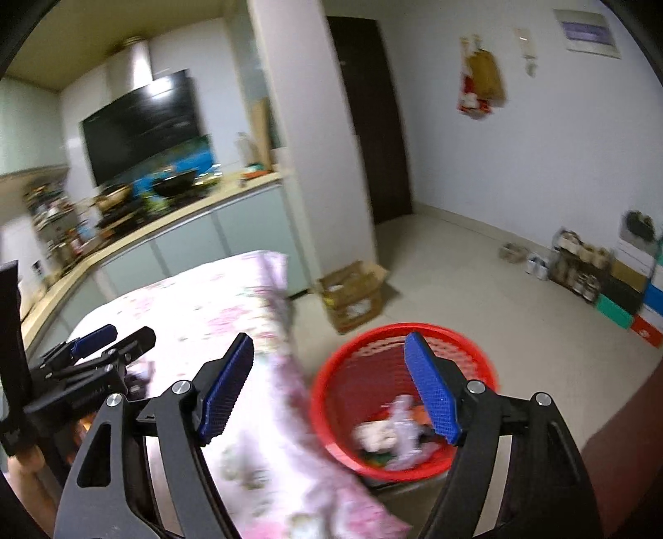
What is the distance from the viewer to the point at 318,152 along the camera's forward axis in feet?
3.30

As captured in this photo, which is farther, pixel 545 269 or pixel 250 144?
pixel 250 144

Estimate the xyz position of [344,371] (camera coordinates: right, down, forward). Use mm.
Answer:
(19, 128, 311)

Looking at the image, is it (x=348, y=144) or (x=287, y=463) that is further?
(x=348, y=144)

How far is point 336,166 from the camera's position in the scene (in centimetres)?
106.4

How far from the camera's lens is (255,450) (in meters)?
0.19

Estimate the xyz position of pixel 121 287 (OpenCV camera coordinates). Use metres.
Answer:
(-1.148, 0.081, 1.058)

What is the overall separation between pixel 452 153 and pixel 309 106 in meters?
1.39

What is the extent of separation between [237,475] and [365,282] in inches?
41.73

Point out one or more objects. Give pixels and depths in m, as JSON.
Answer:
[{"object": "red basket", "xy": [331, 398], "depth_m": 0.279}]

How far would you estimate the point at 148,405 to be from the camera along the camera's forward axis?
62mm

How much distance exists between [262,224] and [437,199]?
164.8 cm

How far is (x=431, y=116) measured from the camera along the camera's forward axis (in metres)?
1.71

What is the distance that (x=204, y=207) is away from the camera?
114.5cm

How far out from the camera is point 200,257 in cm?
121.8

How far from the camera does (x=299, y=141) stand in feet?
3.13

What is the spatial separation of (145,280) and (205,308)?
1.02 meters

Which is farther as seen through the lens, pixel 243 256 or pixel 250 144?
pixel 250 144
